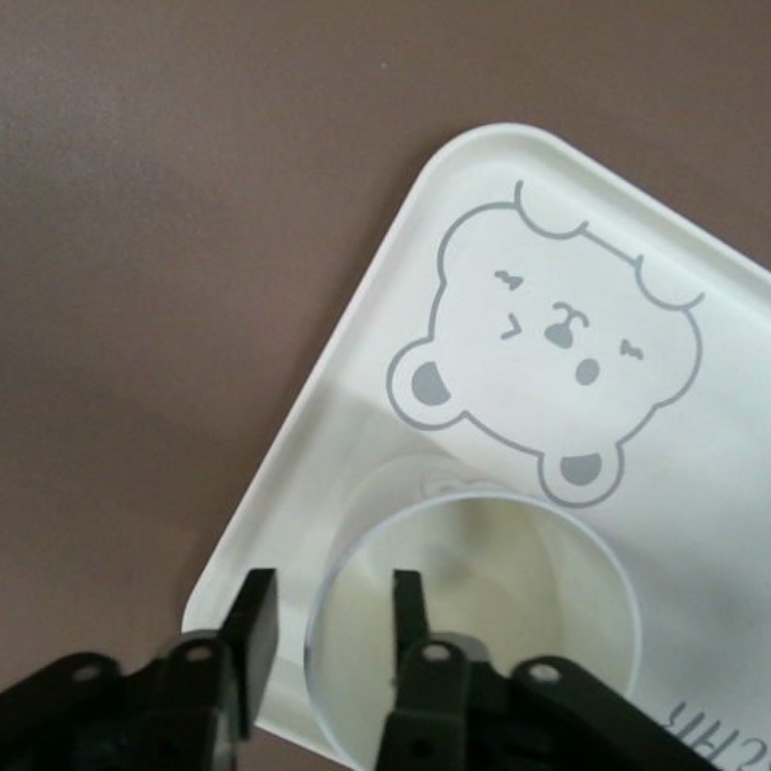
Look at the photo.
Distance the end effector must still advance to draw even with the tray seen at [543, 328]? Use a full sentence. The approach-axis offset between the TCP and the tray seen at [543, 328] is 6 cm.
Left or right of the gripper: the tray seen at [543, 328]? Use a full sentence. The side of the gripper that the tray seen at [543, 328] is on is the right.
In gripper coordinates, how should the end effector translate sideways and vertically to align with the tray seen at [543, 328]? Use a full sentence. To center the tray seen at [543, 328] on the tool axis, the gripper moves 7 cm right and 8 cm up.
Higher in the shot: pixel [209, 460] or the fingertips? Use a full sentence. Pixel [209, 460] is higher in the shot.
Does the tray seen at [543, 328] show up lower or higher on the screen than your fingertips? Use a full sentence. In the photo, the tray seen at [543, 328] appears higher than the fingertips.
